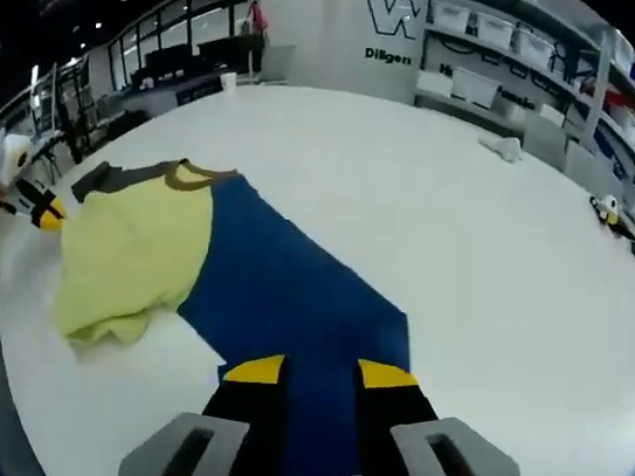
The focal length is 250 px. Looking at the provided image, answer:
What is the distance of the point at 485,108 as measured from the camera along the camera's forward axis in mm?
1480

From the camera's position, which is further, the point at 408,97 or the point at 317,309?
the point at 408,97

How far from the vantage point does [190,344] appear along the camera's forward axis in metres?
0.165

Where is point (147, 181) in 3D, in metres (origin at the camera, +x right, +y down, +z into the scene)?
(-0.280, -0.096, 0.333)

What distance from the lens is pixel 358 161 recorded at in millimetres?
386

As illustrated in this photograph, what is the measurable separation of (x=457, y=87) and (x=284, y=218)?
204.2 cm

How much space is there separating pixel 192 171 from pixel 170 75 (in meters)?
2.776

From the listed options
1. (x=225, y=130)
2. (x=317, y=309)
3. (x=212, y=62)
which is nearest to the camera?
(x=317, y=309)

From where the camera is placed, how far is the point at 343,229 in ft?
0.872

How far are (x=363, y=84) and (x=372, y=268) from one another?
99.70 inches

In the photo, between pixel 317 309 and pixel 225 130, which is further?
pixel 225 130

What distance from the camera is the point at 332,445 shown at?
0.116 meters

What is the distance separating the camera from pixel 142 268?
0.687 feet

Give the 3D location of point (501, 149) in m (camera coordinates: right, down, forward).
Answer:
(0.498, -0.247, 0.507)

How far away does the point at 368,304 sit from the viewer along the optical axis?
197mm

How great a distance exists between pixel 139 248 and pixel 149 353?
0.130 m

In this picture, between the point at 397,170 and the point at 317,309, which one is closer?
the point at 317,309

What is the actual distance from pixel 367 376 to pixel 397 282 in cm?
14.1

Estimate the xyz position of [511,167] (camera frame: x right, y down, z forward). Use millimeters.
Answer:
(492, -184, 469)

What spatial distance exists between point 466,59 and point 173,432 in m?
2.647

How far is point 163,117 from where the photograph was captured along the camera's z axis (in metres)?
0.652

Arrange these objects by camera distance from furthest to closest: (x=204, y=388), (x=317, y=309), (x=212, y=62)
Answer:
(x=212, y=62) > (x=317, y=309) > (x=204, y=388)

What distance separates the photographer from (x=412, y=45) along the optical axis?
166.8cm
